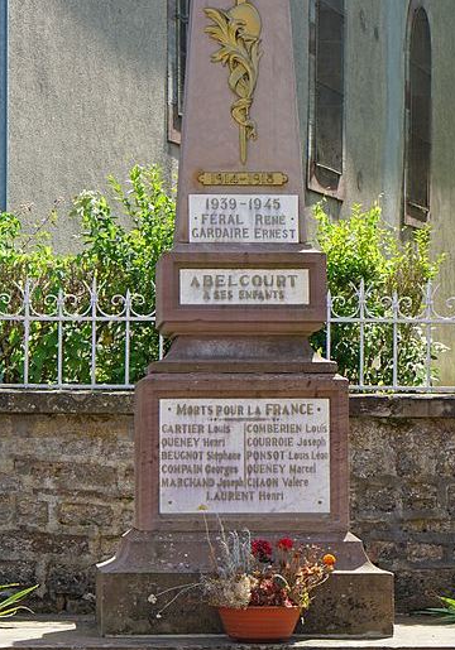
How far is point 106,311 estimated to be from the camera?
10425 mm

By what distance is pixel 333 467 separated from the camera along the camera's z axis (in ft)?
26.3

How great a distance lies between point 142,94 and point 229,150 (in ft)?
20.5

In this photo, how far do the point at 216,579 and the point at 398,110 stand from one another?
13.2m

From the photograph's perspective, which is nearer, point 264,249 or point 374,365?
point 264,249

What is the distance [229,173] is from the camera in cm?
814

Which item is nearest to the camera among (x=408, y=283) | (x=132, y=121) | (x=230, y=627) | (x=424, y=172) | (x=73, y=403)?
(x=230, y=627)

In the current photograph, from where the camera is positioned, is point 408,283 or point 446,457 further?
point 408,283

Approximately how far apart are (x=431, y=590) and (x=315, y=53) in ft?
29.7

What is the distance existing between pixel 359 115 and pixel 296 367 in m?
11.0

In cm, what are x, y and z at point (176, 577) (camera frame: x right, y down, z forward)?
(-22, 109, 776)

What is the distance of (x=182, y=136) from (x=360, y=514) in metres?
2.45

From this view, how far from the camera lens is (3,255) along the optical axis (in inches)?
415

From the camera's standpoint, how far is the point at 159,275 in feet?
26.8

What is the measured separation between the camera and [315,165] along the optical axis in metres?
17.3

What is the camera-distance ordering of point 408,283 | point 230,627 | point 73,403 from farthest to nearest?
point 408,283, point 73,403, point 230,627

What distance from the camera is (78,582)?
30.8ft

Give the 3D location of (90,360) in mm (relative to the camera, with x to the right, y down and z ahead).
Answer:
(-771, 199, 10067)

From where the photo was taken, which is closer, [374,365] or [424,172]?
[374,365]

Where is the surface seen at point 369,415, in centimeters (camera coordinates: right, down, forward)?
(75, 48, 947)

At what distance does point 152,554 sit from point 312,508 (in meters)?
0.75

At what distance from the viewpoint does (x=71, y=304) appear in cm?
1032

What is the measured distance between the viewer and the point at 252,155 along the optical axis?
8158mm
